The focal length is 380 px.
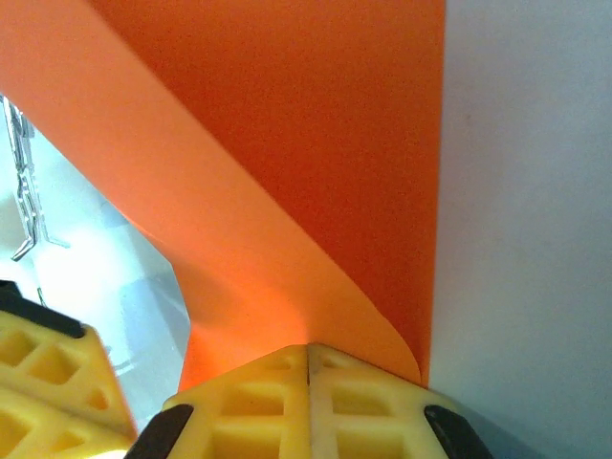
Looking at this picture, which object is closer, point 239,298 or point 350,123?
point 350,123

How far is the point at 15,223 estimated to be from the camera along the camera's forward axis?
0.592m

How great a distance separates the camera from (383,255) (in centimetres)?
6.8

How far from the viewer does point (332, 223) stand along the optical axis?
7.2 centimetres

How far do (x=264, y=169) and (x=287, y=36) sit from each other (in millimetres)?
24

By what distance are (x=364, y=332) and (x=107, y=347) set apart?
29.3 centimetres

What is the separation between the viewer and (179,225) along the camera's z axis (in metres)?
0.109

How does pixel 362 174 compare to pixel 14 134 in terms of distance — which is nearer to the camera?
pixel 362 174

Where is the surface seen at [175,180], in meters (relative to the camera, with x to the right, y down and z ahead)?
(-0.033, -0.013, 0.096)

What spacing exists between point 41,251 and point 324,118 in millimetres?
562

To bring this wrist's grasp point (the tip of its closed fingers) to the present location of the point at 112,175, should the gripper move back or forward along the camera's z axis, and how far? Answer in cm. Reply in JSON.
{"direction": "forward", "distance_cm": 2.3}

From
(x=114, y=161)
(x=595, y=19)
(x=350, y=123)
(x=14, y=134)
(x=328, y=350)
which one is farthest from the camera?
(x=14, y=134)

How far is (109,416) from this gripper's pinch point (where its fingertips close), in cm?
5.3

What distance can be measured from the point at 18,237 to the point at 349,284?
2.283 ft

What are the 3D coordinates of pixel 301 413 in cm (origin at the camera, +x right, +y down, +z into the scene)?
(0.0, 3.0, 6.1)

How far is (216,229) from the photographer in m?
0.097

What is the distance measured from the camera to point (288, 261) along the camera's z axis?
0.279ft

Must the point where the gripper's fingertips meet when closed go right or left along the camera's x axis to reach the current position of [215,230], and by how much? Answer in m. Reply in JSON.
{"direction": "left", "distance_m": 0.024}

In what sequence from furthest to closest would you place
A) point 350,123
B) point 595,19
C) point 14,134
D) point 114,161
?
point 14,134 > point 114,161 > point 350,123 > point 595,19

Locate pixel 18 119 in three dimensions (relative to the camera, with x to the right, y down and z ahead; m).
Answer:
(-0.256, -0.099, 0.333)

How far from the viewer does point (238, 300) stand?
113 mm

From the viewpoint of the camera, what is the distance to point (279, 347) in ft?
0.351

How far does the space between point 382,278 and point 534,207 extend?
2.8 cm

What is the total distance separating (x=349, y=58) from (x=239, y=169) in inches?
1.24

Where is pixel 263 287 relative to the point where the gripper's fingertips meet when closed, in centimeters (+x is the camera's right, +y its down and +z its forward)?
(-1.2, -1.9, 0.4)

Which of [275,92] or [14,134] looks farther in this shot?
[14,134]

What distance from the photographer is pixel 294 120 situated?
0.229ft
